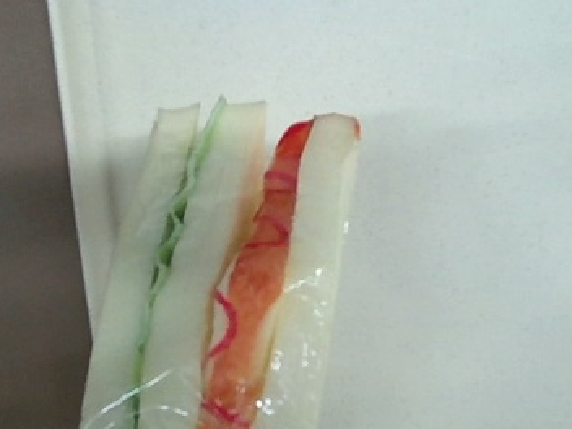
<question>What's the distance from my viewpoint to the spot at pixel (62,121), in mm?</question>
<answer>232 millimeters</answer>
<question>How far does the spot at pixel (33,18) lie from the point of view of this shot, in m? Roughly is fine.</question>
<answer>0.23 meters</answer>
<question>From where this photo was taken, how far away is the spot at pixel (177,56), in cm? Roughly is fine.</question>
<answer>23 centimeters</answer>
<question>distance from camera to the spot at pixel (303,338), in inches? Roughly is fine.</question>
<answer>4 inches</answer>
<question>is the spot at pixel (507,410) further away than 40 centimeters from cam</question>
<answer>no</answer>
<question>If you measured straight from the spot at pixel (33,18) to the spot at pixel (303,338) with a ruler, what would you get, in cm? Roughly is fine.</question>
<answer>17 centimeters</answer>
